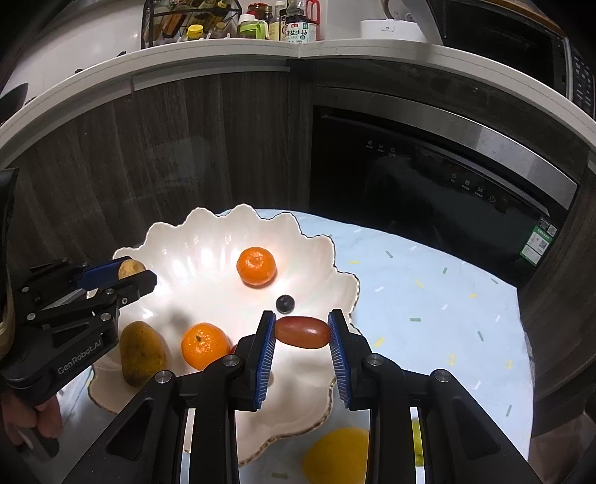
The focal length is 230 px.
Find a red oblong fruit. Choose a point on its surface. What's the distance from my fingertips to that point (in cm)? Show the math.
Where the fingertips would meet: pixel (302, 319), depth ~ 12.9 cm
Red oblong fruit: pixel (303, 332), depth ~ 10.7 cm
Ahead = object depth - fingertip depth = 10.7 - 12.9 = -2.2 cm
Right of the fingertips ~ 0.0 cm
Down from the fingertips ~ 0.0 cm
Total distance = sqrt(ahead**2 + right**2 + down**2) = sqrt((-2.2)**2 + 0.0**2 + 0.0**2) = 2.2 cm
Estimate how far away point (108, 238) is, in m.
0.345
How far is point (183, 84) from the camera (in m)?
0.294
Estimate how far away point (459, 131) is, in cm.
27.1
